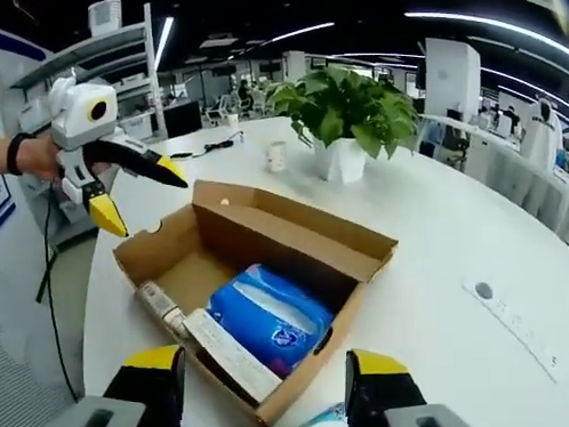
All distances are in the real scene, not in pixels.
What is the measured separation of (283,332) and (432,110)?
19.267 feet

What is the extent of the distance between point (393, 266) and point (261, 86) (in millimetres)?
6625

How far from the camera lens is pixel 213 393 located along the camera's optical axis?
7.63 inches

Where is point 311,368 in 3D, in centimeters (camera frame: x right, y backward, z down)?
(2.6, -17.7, 13.3)

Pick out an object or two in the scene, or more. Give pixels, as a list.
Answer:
- shoe box (264, 231)

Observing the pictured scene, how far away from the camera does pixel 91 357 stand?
20.3 centimetres

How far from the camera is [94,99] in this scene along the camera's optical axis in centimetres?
17.2

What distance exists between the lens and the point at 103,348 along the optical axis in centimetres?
22.0

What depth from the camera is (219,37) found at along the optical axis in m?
4.484

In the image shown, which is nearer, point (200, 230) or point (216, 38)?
point (200, 230)

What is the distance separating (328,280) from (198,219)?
239mm

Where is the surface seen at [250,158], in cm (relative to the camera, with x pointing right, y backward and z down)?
(-11.9, -85.2, -20.2)

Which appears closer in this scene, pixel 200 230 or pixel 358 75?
pixel 200 230

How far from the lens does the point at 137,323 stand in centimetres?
26.5

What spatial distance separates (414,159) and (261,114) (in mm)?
5382

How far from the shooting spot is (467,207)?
530mm

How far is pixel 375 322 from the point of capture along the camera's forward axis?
10.66 inches

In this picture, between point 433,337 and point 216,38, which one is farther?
point 216,38
